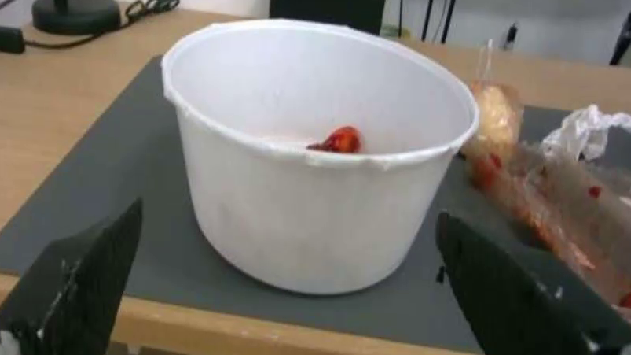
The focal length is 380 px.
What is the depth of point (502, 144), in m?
0.408
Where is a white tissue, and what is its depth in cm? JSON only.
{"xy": [579, 136], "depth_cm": 43.6}
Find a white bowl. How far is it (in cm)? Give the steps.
Pixel: (320, 223)
Endpoints: (163, 68), (424, 214)
Size in the image = √((424 - 163)² + (214 - 68)²) = 299 px
Actual size ≈ 20.0 cm
Depth = focal length · actual size / size in the image = 380 · 20.0 / 299 = 25.4 cm
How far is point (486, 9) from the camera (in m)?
2.800
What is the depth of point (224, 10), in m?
0.822
